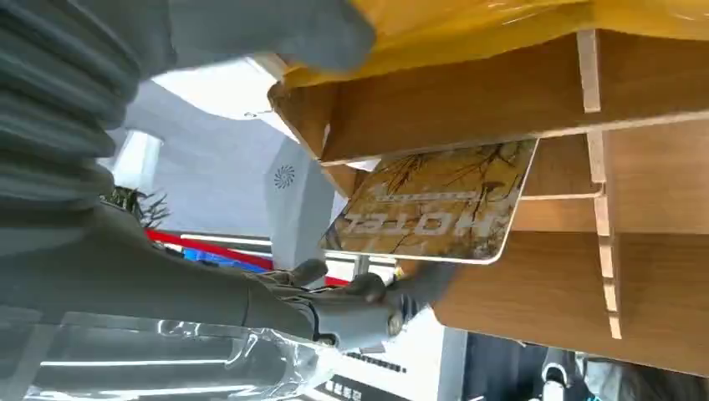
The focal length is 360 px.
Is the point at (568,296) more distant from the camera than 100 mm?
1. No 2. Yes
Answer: 2.
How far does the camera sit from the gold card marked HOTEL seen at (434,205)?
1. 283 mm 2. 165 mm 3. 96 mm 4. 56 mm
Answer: 3.
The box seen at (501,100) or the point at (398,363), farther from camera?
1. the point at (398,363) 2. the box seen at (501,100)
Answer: 1.
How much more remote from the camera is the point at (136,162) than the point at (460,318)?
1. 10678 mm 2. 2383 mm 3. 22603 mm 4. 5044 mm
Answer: 2.
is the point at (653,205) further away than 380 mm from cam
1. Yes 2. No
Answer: 2.
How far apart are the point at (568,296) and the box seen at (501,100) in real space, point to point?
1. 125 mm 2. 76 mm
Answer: 1.
